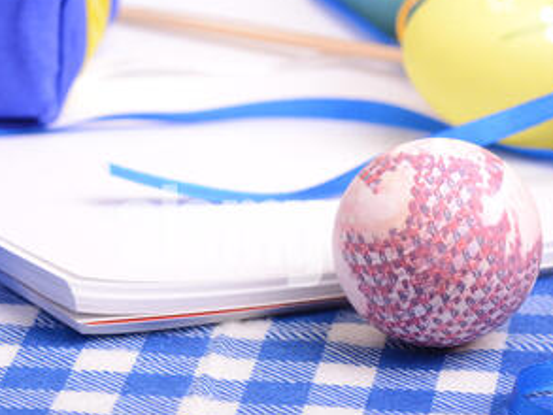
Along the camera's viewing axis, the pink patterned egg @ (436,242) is nineteen inches out.
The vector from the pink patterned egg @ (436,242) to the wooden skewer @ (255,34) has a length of seven inches.
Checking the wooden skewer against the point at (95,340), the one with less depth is the point at (95,340).
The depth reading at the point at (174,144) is twenty-three inches.
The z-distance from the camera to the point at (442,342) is twenty inches.
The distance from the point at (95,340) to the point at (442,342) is three inches.
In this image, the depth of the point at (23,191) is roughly twenty-two inches.
